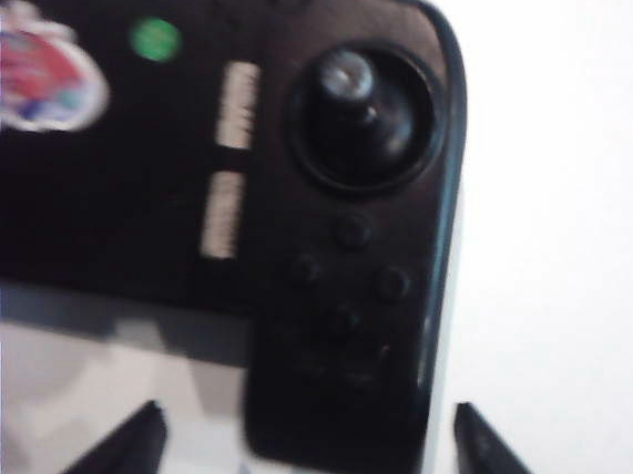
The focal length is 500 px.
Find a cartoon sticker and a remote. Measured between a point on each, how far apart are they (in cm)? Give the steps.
Cartoon sticker: at (55, 89), depth ≈ 12.3 cm
Remote: at (235, 146), depth ≈ 11.6 cm
Gap across the image ≈ 4.8 cm
Depth gap = 12.3 − 11.6 = 0.7 cm
Distance = √(gap across the image² + depth gap²) = √(4.8² + 0.7²) = 4.9 cm
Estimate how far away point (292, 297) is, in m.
0.104
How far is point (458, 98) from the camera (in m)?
0.100
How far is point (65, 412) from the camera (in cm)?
15.9
